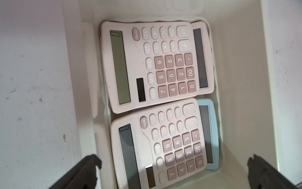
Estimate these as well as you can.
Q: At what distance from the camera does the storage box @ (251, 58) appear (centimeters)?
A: 18.8 centimeters
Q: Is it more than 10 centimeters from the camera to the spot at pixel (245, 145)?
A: yes
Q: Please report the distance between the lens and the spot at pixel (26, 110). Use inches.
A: 10.3 inches
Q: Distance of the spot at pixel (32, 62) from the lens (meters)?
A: 0.256 meters
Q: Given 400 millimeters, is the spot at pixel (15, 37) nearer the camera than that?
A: yes
